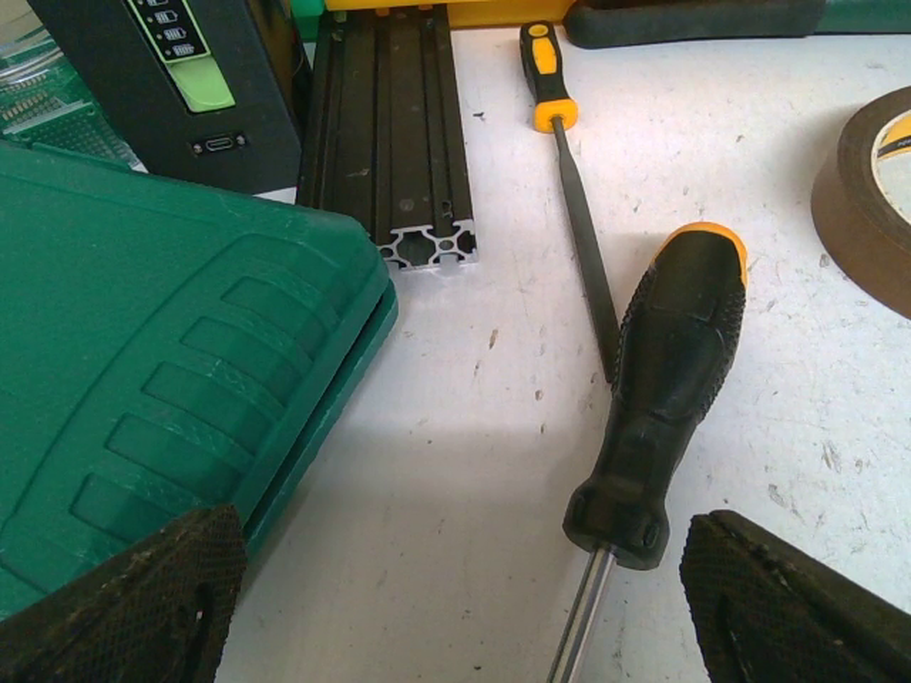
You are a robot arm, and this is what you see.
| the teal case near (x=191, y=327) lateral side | left |
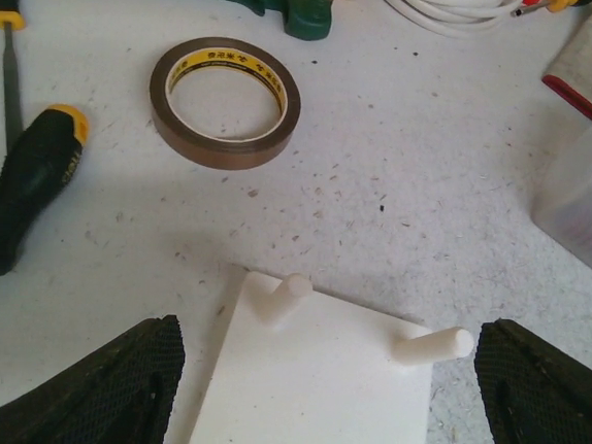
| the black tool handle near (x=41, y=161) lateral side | left |
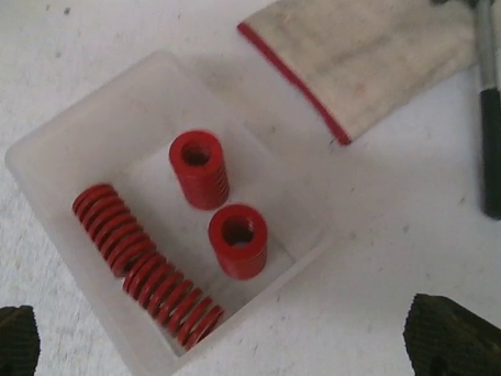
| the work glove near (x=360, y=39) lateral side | right |
